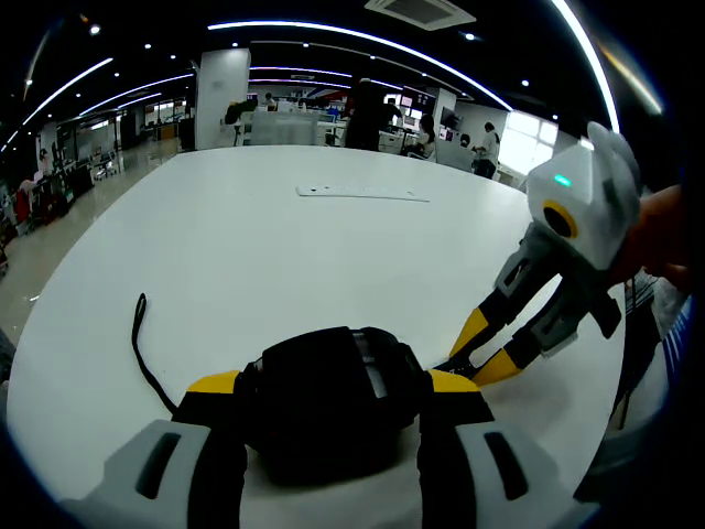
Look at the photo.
From where the camera is, is pixel x=241, y=88 the more distant one compared to pixel x=283, y=175?

yes

is the camera less than 8.7cm away from pixel x=250, y=276

no

From the camera, how far is pixel x=376, y=236?

31.8cm

What's the range from the camera to pixel x=300, y=71?

450.3cm

Which is farther from the spot the photo was taken from, pixel x=431, y=170 or pixel x=218, y=132?

pixel x=218, y=132

